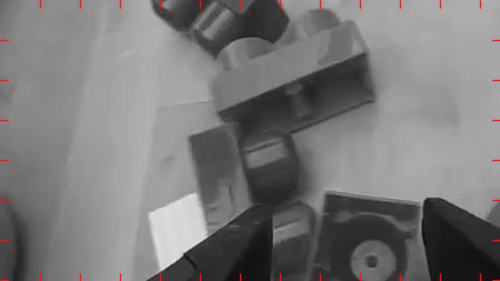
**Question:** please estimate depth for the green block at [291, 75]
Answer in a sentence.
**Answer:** The distance between the lens and the green block at [291, 75] is 16.2 cm.

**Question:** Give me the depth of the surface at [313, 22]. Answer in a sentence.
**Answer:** The surface at [313, 22] lies at roughly 17.5 cm from the camera.

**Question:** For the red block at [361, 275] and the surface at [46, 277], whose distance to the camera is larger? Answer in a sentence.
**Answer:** Comparing the surface at [46, 277] and the red block at [361, 275], the more distant object is the surface at [46, 277].

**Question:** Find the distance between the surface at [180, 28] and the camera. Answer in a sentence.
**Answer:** The depth of the surface at [180, 28] is 21.1 cm.

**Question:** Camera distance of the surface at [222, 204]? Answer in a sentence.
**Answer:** The camera is separated from the surface at [222, 204] by 15.1 cm.

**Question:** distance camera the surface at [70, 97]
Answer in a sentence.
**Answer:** Seen from the camera, the surface at [70, 97] lies at a depth of 24.0 cm.

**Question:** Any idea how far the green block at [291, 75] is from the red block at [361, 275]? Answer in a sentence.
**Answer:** The real-world distance between the green block at [291, 75] and the red block at [361, 275] is approximately 7.8 cm.

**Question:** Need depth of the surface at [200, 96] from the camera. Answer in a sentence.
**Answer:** The surface at [200, 96] has a depth from the camera of 21.2 cm.

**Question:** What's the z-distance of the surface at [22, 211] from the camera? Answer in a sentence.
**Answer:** The surface at [22, 211] lies at roughly 22.1 cm from the camera.

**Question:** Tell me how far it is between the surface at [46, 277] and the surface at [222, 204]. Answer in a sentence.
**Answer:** From the surface at [46, 277] to the surface at [222, 204] it is 10.4 cm.

